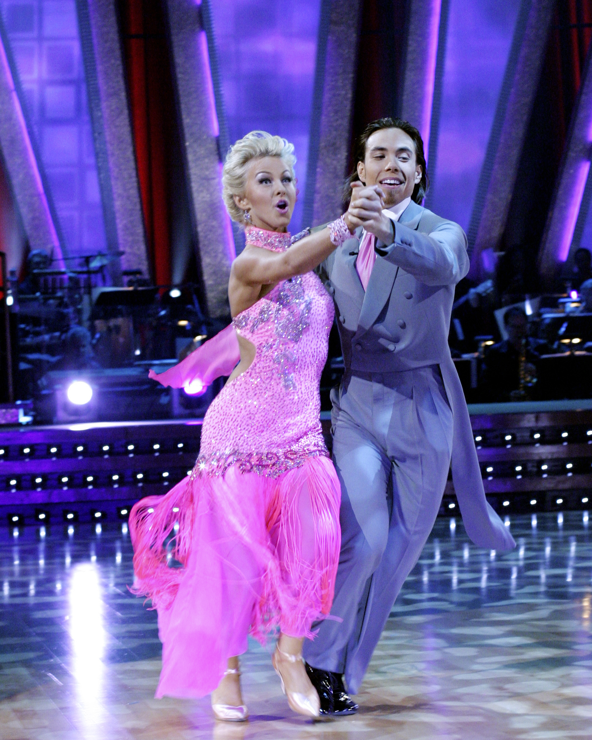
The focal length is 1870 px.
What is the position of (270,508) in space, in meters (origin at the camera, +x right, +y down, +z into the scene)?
(-0.06, 0.35, 4.71)

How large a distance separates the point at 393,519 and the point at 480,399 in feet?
36.6

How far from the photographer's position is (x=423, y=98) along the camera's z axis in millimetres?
17328

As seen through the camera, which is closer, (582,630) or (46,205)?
(582,630)

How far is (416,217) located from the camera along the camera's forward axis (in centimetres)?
490

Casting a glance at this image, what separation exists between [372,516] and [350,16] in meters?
12.9

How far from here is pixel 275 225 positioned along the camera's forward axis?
4.84 meters

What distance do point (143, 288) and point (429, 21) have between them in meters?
3.70

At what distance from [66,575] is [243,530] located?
4.17 metres

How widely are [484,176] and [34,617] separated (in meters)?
11.2

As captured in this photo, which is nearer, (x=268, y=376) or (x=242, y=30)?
(x=268, y=376)

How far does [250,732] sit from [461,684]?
34.9 inches

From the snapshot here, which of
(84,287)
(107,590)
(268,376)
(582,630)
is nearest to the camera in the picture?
(268,376)

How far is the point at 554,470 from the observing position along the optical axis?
466 inches

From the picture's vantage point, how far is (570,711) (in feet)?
15.0

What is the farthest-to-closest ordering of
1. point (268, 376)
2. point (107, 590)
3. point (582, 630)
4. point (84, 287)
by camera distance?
point (84, 287)
point (107, 590)
point (582, 630)
point (268, 376)

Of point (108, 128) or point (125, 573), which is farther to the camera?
point (108, 128)

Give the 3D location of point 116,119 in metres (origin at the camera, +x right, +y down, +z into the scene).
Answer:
(-1.61, -2.24, 16.70)

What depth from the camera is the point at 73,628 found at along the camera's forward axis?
6.72 metres

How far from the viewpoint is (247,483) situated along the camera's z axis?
4.64 meters

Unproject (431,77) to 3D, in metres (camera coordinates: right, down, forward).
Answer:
(1.25, -2.71, 17.28)

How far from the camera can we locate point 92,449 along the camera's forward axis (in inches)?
463

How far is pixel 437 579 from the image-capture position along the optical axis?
7984 mm
